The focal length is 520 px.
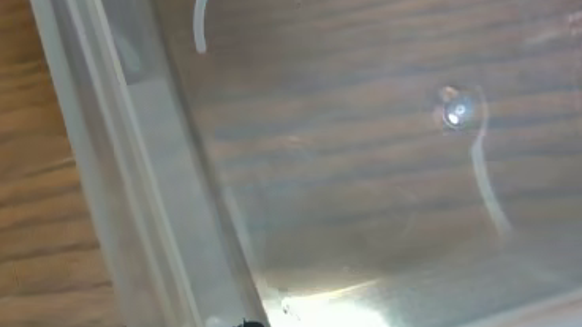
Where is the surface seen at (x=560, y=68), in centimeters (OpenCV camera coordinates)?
(9.3, -3.3, 19.3)

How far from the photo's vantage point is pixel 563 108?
195mm

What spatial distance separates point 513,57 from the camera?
0.190 meters

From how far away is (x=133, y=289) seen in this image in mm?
179

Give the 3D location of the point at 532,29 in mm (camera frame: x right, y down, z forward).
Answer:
(82, -46, 190)

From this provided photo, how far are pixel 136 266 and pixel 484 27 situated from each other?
147 mm

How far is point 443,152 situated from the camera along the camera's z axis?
0.190 meters

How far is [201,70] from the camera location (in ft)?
0.570

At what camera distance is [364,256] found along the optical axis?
0.190m

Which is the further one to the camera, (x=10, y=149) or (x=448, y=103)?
(x=448, y=103)

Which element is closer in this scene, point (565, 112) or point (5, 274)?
point (5, 274)

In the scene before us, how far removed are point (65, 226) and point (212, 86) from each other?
72 millimetres

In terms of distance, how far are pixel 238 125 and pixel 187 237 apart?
4.3cm

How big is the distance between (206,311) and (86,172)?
66mm

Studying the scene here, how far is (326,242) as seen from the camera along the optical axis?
7.39 inches

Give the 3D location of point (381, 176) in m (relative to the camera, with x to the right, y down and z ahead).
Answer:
(0.031, 0.005, 0.188)

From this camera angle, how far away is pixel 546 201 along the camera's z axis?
0.649 ft

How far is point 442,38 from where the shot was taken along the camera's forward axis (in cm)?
18.6

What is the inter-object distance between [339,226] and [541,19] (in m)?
0.100

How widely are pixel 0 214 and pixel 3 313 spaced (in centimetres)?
3.7
